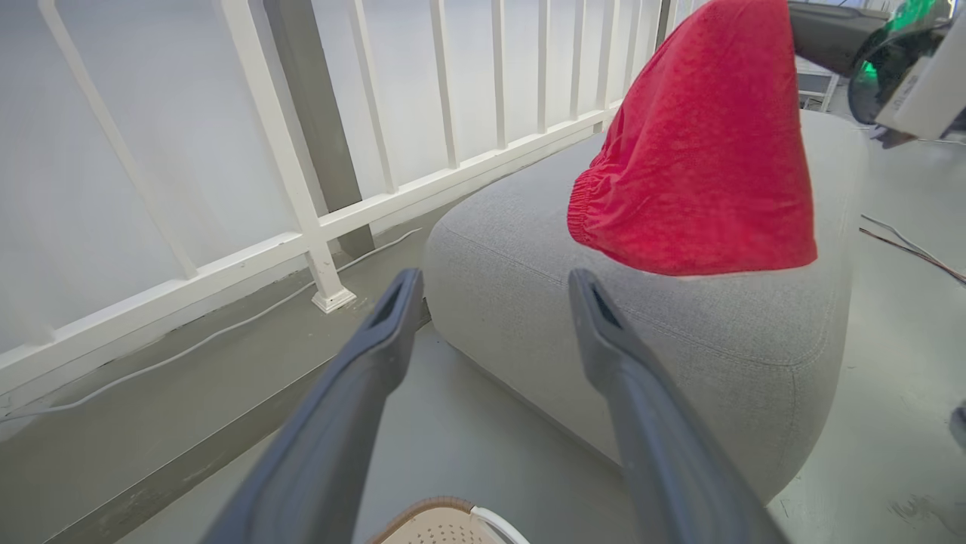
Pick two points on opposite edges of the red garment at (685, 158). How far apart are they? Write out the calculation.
Real size ≈ 14.2 cm
Edge pixels: (674, 32), (695, 274)
Apparent size = √((695 − 674)² + (274 − 32)²) = 243 px
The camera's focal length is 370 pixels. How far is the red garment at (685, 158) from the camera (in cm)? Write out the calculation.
Depth = focal length × real size / apparent size = 370 × 14.2 / 243 = 21.6 cm
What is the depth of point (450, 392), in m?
0.685
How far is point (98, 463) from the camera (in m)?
0.516
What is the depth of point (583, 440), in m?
0.502
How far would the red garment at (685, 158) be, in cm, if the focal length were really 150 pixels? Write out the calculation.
Depth = focal length × real size / apparent size = 150 × 14.2 / 243 = 8.8 cm
